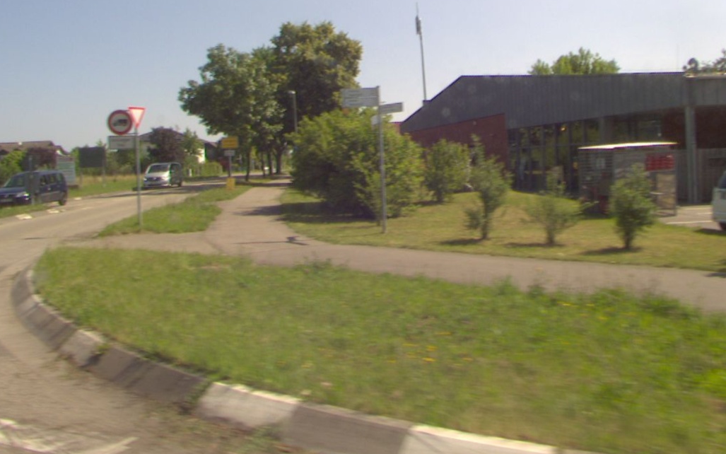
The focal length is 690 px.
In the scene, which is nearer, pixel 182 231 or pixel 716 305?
pixel 716 305

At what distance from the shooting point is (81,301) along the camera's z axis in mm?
7218

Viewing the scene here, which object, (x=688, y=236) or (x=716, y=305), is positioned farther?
(x=688, y=236)

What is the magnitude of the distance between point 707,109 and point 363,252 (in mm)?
21655

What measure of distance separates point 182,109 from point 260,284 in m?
36.8

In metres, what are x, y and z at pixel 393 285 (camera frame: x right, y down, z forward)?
(0.37, 0.67, 8.50)

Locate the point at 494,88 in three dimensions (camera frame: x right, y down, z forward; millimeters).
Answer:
(8231, -8290, 42597)

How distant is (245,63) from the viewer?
144 feet

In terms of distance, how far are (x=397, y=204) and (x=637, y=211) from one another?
9.31 meters

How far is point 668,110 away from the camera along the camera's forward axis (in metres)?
30.9

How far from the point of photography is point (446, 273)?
992cm

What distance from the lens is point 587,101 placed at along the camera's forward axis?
103 ft

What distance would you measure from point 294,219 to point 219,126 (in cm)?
2776

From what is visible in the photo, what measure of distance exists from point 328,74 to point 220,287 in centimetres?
4169

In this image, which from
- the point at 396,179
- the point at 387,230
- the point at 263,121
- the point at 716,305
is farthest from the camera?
the point at 263,121

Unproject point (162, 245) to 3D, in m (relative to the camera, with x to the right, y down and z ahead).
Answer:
(-4.02, 0.35, 14.20)

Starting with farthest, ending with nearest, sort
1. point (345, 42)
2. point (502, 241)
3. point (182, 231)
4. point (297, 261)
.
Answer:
1. point (345, 42)
2. point (182, 231)
3. point (502, 241)
4. point (297, 261)

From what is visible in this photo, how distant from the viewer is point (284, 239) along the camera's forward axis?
15180 mm

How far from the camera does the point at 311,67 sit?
4888cm

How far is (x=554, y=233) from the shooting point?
13.1 m

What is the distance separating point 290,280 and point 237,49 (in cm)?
3685

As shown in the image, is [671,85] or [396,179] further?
[671,85]

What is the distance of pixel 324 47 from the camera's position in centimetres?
4963
